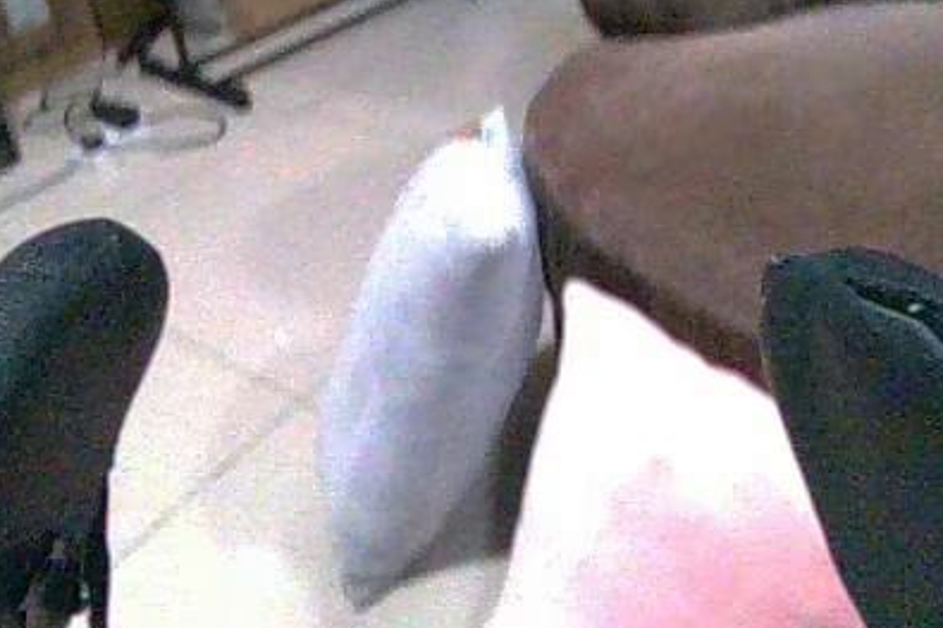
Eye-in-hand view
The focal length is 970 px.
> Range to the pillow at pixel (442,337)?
31.2 in
